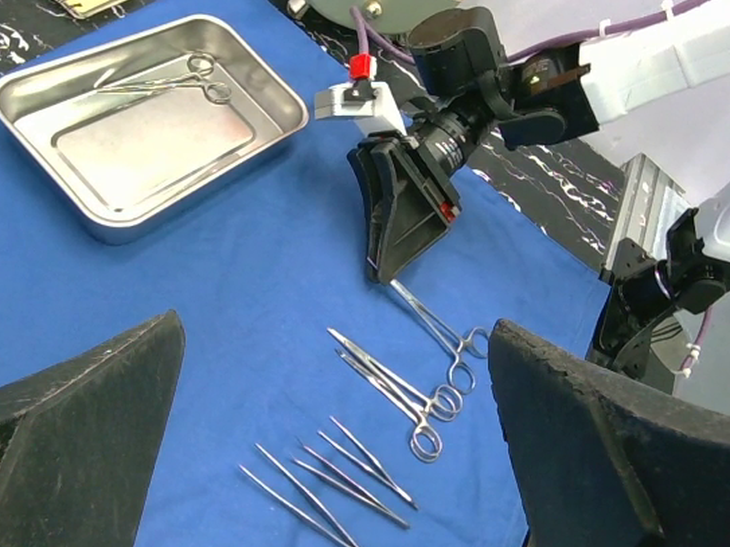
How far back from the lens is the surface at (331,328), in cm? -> 46.4
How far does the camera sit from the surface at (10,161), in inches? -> 15.8
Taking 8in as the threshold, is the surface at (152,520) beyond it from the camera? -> yes
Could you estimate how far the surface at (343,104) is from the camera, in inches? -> 17.0
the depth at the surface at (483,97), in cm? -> 46.2
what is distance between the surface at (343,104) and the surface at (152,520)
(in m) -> 0.339
